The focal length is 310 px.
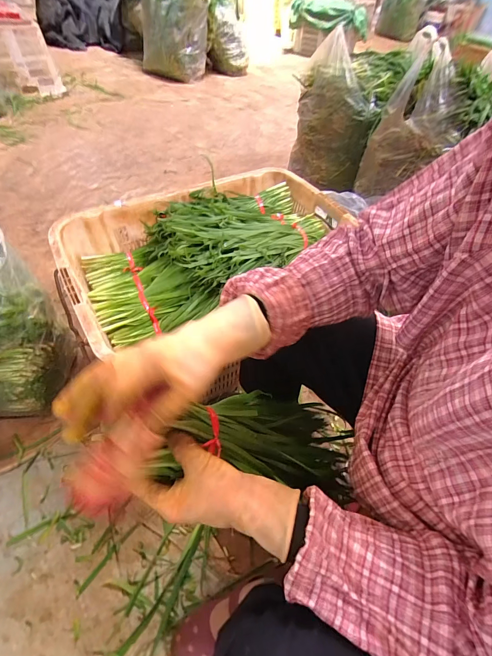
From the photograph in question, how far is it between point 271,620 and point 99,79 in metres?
2.853

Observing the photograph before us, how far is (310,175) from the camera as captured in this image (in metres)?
1.304

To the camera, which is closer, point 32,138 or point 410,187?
point 410,187

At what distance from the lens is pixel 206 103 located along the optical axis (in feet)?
6.884

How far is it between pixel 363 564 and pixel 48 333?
749 mm

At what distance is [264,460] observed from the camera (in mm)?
404

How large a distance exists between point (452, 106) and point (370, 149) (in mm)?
242

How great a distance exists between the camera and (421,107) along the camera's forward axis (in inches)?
34.72

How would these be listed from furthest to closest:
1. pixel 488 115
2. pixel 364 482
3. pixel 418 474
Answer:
pixel 488 115 > pixel 364 482 > pixel 418 474

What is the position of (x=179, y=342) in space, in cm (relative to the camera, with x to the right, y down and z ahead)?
(-6.3, 1.4, 28.8)

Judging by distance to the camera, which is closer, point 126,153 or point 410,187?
point 410,187

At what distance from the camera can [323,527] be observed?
27.9 cm

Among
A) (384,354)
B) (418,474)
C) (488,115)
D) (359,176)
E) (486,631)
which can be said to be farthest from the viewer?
(359,176)

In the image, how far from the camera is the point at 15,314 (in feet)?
1.954

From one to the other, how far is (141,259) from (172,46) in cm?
220.5

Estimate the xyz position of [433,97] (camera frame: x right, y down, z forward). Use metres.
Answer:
(0.526, -0.645, 0.868)

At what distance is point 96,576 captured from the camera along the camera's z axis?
23.24 inches

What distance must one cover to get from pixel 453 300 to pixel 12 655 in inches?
34.19

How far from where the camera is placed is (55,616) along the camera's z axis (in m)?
0.553

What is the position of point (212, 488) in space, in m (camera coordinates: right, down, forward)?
(-0.034, 0.161, 0.302)

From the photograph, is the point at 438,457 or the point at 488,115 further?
the point at 488,115

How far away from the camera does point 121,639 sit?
1.760 feet

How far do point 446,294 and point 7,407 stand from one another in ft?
2.867
